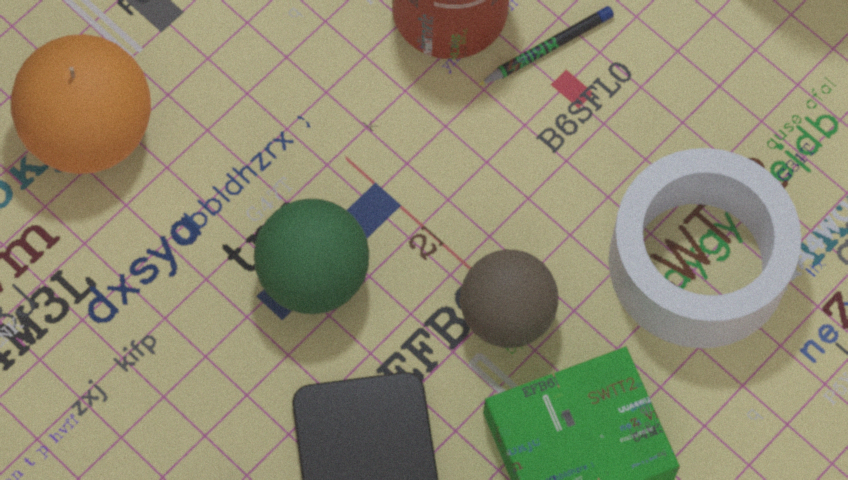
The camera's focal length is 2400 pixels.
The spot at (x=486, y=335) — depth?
1.36 meters
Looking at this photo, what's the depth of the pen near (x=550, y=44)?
1.46 meters
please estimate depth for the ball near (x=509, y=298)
1.35 meters
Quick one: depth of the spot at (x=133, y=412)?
1.38 meters
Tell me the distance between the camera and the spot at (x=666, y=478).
1.36 meters
